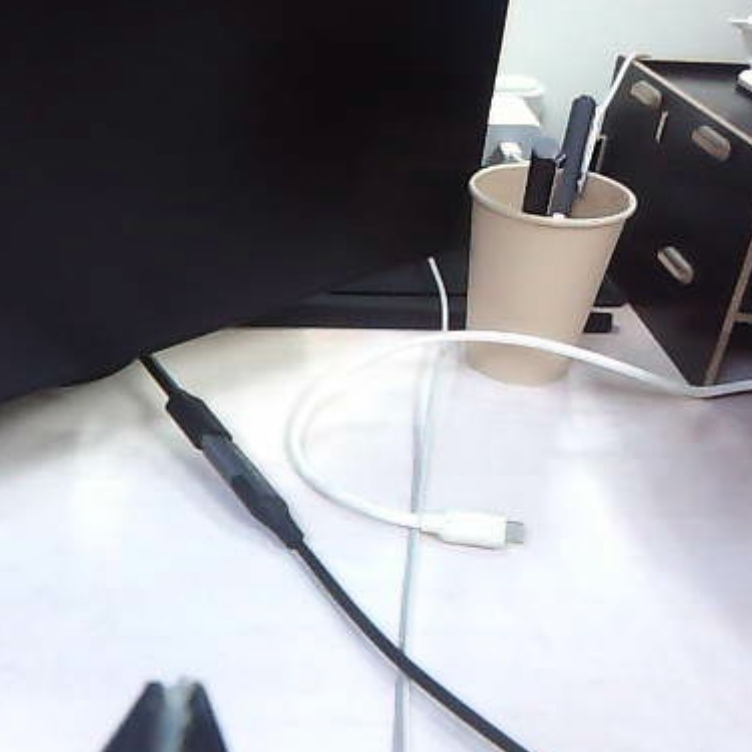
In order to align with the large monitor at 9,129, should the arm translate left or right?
left
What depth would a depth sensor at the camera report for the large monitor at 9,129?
roughly 29.8 centimeters
